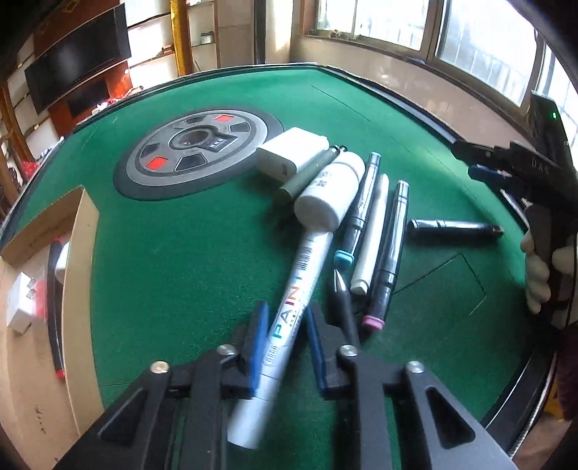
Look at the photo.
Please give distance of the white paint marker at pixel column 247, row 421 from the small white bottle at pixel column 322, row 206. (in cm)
Approximately 13.5 cm.
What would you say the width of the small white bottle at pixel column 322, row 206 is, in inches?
Looks like 1.3 in.
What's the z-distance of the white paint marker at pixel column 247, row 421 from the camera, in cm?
Looks like 8.3 cm.
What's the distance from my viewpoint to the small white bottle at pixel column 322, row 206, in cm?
Estimated at 14.6 cm.
